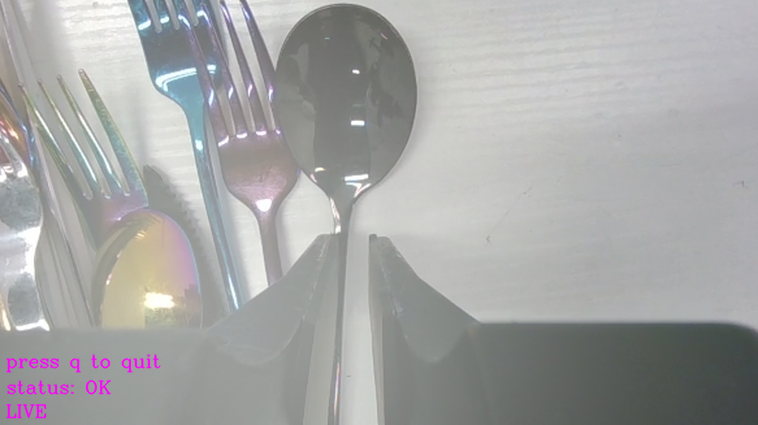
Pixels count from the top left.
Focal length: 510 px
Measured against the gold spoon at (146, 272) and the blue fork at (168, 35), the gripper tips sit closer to the gold spoon.
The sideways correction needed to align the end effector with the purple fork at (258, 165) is 28 mm left.
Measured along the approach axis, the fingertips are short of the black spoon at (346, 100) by 25 mm.
